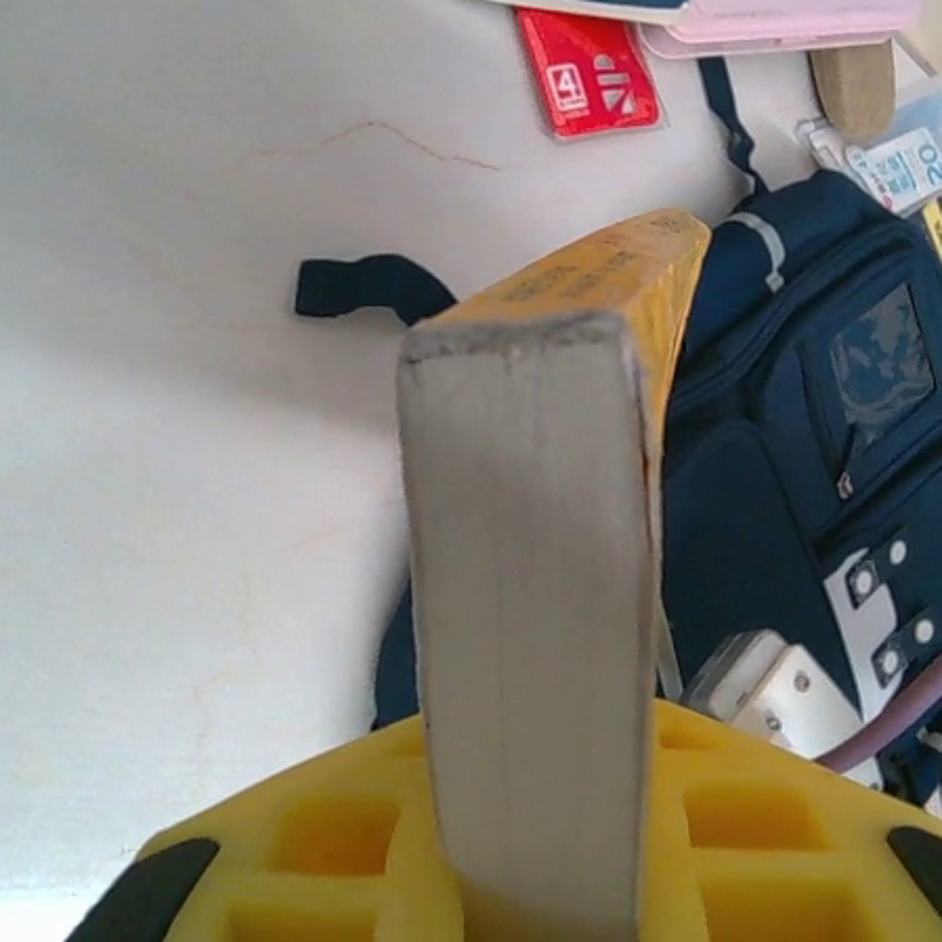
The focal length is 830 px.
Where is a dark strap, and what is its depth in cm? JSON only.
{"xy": [393, 282], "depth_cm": 36.3}
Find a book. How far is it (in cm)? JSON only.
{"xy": [536, 384], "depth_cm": 4.9}
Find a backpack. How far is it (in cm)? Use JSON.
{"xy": [844, 512], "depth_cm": 44.8}
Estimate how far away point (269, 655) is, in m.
0.322
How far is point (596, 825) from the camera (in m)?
0.056
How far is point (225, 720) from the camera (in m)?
0.311
